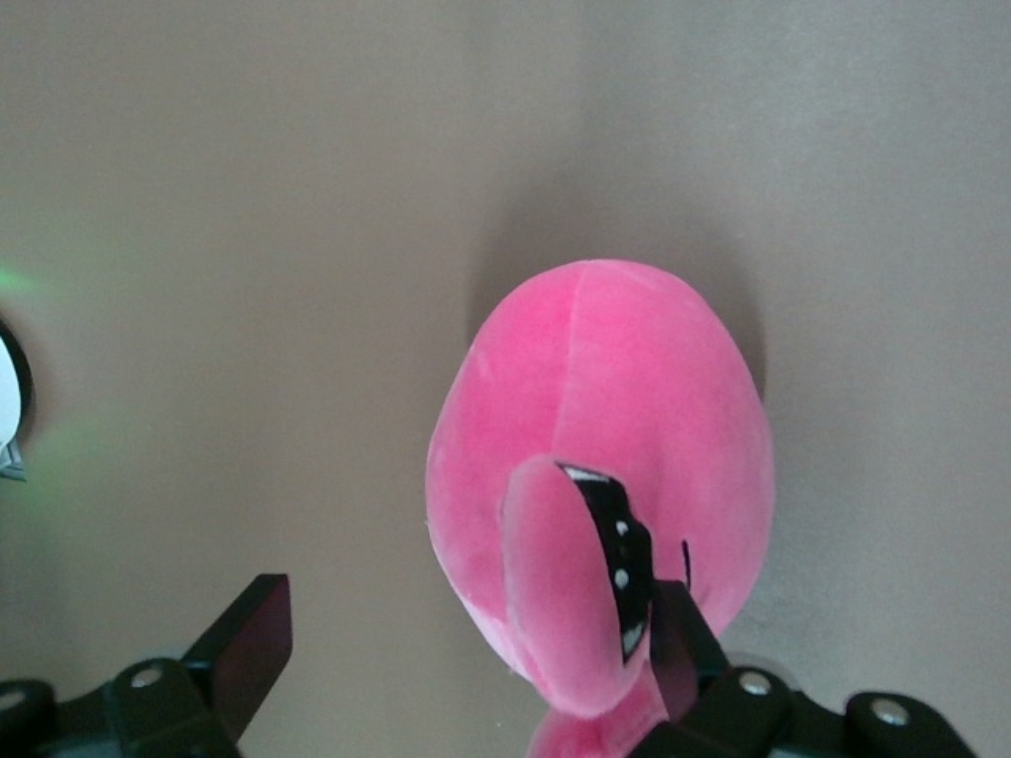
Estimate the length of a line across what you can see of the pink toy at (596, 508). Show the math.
True size ≈ 13.8 cm
Opposite edges: (449, 578), (768, 427)
Size in pixels = √((768 − 449)² + (578 − 427)²) = 353 px
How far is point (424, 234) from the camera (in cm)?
33.6
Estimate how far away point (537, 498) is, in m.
0.15
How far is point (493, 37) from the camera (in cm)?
29.3
